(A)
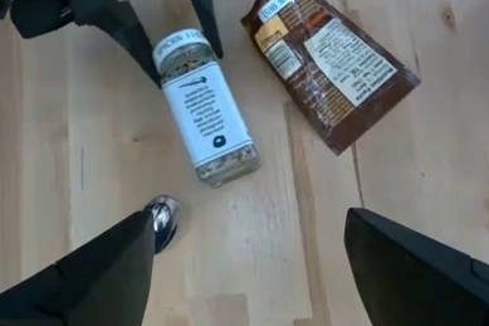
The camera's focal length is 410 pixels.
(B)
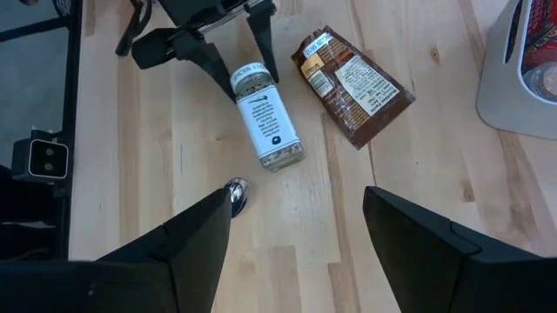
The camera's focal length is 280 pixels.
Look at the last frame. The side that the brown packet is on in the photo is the right.
